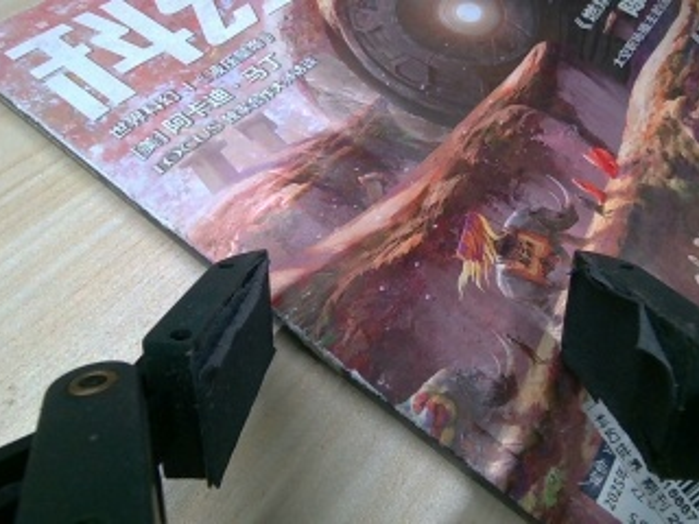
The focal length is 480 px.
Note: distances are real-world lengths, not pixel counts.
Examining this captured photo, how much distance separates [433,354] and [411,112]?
0.240 ft

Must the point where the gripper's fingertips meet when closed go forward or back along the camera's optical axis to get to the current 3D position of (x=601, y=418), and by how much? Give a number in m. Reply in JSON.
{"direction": "back", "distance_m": 0.018}

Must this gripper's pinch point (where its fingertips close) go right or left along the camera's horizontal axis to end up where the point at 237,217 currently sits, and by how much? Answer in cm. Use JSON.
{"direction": "left", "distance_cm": 4.4}

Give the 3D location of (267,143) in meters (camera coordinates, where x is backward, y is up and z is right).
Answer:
(-0.129, 0.032, -0.022)

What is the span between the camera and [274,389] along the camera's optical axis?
10.3 cm

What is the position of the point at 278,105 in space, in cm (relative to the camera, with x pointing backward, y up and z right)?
(-13.6, 4.4, -2.0)

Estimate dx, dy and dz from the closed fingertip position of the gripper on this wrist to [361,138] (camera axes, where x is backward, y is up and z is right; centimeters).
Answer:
(-1.9, 4.2, -1.3)

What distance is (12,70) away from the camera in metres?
0.141

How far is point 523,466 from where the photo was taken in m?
0.091

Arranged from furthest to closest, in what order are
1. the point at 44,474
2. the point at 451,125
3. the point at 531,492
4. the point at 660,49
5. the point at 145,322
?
the point at 660,49
the point at 451,125
the point at 145,322
the point at 531,492
the point at 44,474

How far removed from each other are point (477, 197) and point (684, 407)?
0.073 metres

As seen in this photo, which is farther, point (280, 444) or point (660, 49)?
point (660, 49)

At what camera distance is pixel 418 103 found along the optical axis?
0.456 ft

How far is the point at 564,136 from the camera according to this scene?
135 millimetres

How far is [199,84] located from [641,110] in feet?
0.441

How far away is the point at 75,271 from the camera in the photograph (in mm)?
116

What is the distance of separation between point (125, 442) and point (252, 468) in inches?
1.88

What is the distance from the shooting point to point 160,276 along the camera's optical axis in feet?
0.383

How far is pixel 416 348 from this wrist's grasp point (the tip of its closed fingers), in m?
0.016

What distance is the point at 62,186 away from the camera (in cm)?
13.0

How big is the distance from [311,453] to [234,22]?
132 millimetres

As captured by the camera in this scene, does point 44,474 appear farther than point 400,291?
No

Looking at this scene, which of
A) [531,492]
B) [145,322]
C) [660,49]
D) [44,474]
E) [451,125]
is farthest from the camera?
[660,49]

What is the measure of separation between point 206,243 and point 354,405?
51 mm

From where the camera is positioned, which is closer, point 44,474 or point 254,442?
point 44,474

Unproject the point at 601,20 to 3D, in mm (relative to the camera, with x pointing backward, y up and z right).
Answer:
(-164, 87, 91)

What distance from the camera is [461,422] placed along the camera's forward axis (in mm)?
94
